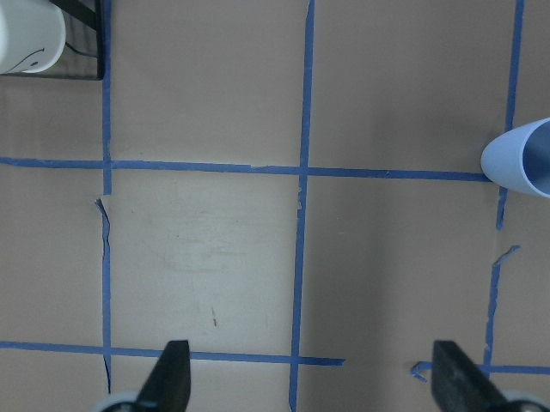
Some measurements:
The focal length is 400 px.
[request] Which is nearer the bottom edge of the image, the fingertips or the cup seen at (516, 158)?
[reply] The fingertips.
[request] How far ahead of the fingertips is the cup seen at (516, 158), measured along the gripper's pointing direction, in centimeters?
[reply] Approximately 23.6 cm.
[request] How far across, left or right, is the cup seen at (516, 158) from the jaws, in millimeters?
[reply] Right by 217 mm.
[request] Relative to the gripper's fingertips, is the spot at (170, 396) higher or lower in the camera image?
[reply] Lower.
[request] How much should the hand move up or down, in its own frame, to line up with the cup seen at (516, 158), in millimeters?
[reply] Up by 79 mm.
